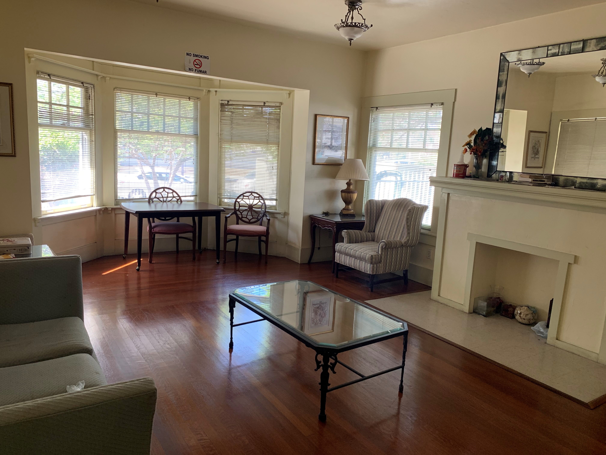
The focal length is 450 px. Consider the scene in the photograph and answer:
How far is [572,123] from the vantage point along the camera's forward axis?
12.4 ft

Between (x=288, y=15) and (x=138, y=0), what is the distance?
1.44 meters

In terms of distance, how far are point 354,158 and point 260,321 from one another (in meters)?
2.75

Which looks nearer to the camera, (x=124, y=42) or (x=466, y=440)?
(x=466, y=440)

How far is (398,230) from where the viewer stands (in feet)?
17.2

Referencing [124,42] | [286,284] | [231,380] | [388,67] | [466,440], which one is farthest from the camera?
[388,67]

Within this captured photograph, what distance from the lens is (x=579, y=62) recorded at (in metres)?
3.74

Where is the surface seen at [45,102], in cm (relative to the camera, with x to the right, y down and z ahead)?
(-277, -134, 481)

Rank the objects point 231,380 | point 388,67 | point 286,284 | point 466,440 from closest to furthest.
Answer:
point 466,440 → point 231,380 → point 286,284 → point 388,67

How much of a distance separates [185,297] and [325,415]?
2.36 meters

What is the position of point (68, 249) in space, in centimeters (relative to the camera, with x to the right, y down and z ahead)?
(-276, 26, 526)

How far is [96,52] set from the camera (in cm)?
415

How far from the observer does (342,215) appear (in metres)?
5.90

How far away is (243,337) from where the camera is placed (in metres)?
3.54

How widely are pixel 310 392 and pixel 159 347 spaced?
122 cm

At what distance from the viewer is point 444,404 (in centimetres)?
272

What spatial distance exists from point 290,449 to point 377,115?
4.59 meters

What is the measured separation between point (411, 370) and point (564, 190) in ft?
6.06

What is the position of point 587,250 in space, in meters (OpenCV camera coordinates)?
(2.19, 0.17, 3.45)

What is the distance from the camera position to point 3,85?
3766mm

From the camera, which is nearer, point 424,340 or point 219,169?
point 424,340

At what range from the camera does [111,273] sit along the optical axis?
5113mm

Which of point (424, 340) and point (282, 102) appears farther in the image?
point (282, 102)
